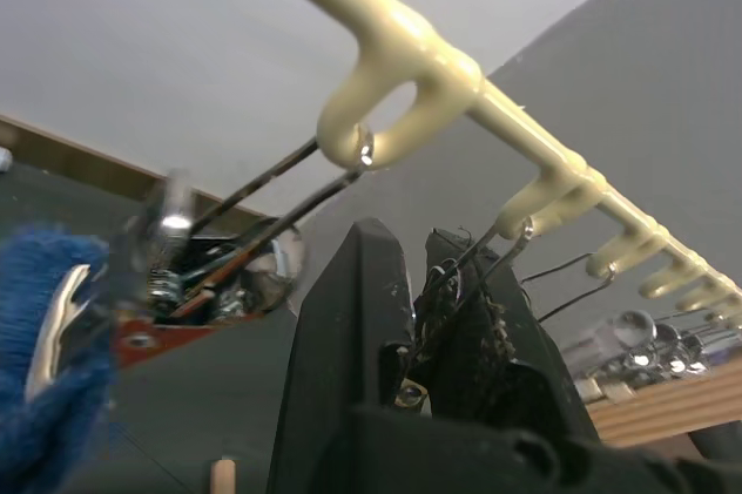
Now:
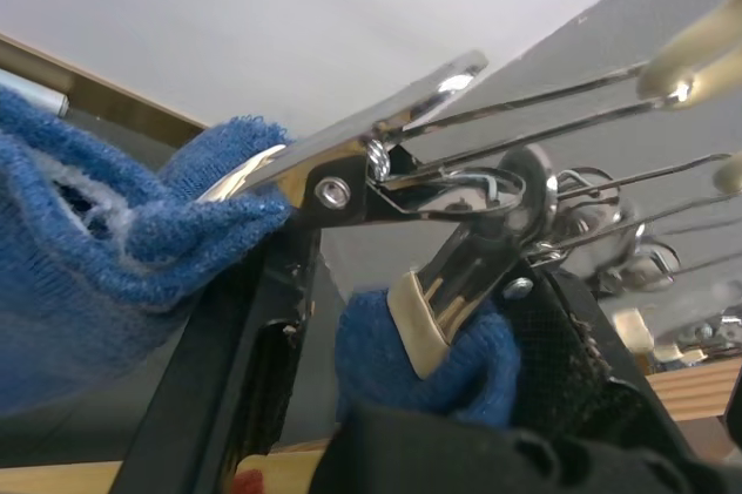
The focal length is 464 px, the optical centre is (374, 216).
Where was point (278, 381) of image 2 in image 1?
on the gripper
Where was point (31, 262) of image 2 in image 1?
out of view
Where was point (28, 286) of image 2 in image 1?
out of view
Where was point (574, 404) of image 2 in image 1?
on the gripper
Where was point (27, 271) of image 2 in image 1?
out of view
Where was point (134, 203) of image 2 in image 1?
moved
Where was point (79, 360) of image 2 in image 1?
out of view
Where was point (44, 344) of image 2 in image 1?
out of view
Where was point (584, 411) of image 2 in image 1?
on the gripper
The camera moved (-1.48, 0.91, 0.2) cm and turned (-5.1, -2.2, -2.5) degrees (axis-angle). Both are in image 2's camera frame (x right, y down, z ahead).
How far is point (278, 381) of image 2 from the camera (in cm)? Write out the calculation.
Match in image 1: it moves with the camera, so can't triangulate
Depth ≈ 6.2 cm
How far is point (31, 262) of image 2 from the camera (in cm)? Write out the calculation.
Match in image 1: out of view, so can't triangulate
Depth ≈ 6.2 cm
